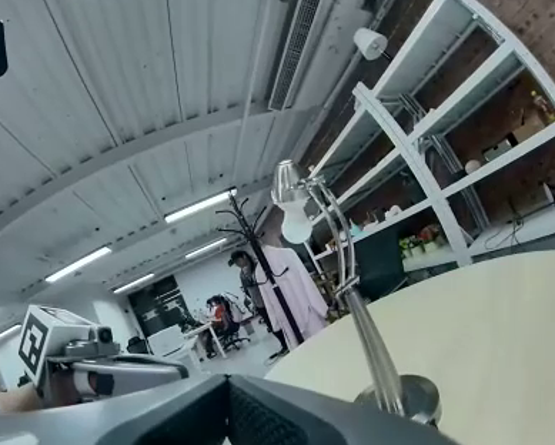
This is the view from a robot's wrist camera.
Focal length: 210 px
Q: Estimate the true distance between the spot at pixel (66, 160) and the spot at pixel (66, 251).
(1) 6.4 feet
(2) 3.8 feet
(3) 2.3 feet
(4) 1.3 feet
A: 1
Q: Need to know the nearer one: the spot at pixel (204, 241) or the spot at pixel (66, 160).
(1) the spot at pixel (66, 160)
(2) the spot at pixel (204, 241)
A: 1
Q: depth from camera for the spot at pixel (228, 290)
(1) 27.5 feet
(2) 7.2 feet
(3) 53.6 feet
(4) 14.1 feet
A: 4
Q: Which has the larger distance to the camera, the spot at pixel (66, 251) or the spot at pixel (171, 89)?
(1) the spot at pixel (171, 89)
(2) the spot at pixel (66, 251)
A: 2
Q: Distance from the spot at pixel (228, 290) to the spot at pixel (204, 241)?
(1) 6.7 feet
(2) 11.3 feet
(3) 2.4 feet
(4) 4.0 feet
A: 4
